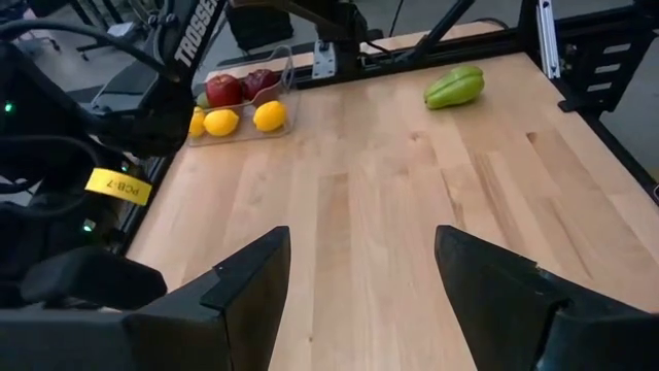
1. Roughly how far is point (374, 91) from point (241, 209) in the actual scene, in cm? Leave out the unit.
36.7
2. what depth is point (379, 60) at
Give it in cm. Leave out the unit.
73.5
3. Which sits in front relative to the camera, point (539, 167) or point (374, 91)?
point (539, 167)
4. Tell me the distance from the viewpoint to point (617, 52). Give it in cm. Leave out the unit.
67.6
